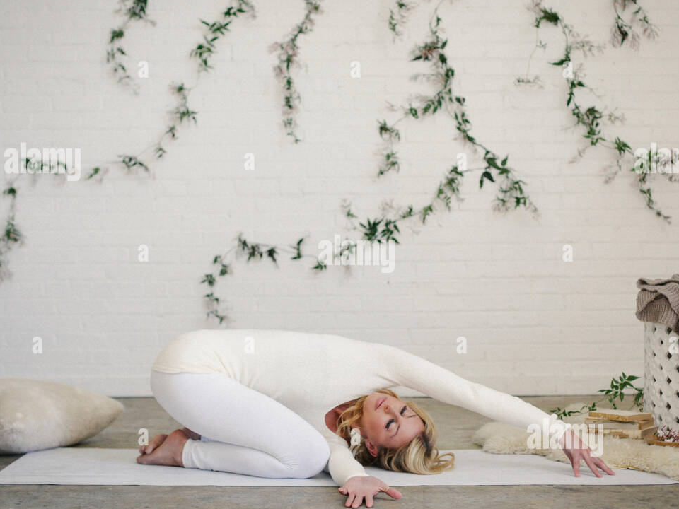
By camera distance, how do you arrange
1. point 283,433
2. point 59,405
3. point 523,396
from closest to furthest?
point 283,433 < point 59,405 < point 523,396

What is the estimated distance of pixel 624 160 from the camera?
14.6 feet

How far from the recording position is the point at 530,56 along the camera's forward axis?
449 centimetres

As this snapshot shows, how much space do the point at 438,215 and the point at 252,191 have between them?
106 centimetres

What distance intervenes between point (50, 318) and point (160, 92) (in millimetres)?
1410

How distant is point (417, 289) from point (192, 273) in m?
1.27

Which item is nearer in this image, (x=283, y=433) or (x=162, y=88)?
(x=283, y=433)

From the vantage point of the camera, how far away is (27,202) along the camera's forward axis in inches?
175

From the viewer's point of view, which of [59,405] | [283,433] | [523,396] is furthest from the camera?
[523,396]

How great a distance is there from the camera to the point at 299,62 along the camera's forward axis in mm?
4480

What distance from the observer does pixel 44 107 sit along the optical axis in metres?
4.47

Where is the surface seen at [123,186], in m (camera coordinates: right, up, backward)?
(-1.21, 0.38, -4.46)

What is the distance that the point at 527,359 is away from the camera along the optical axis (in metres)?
4.44

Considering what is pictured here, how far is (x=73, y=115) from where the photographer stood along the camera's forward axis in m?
4.47

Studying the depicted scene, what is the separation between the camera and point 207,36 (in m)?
4.48

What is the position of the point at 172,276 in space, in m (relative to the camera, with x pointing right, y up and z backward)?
(-0.94, -0.12, -4.45)

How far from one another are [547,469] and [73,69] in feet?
11.1

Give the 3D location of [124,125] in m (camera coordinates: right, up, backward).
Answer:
(-1.21, 0.72, -4.48)

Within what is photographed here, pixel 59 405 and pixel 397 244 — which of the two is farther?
pixel 397 244

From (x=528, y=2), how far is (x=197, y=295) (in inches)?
98.4

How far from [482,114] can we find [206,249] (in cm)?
173

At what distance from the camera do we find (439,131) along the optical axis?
447cm

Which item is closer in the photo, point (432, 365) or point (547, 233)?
point (432, 365)
